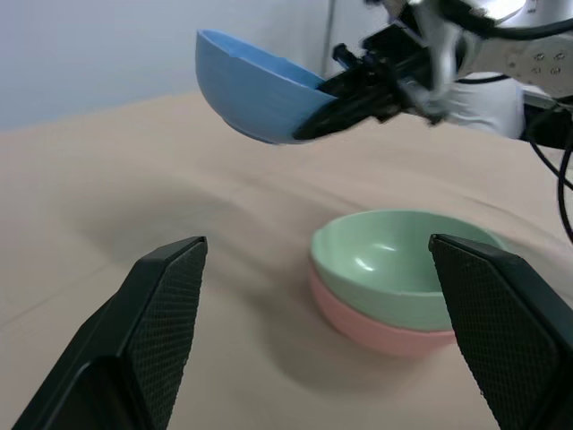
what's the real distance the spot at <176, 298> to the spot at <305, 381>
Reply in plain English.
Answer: Approximately 17.2 cm.
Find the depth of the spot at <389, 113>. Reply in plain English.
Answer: Looks like 25.8 cm.
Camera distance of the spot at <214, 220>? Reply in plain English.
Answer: About 36.3 cm.
